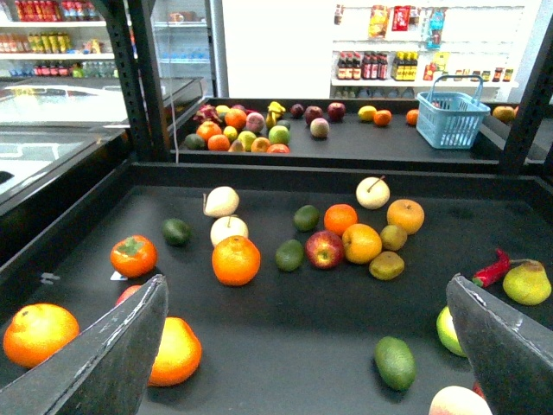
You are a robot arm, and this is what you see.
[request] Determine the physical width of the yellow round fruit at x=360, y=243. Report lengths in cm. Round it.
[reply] 8 cm
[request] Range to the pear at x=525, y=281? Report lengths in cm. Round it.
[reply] 62 cm
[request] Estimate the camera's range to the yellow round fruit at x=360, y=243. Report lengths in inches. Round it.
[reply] 28 in
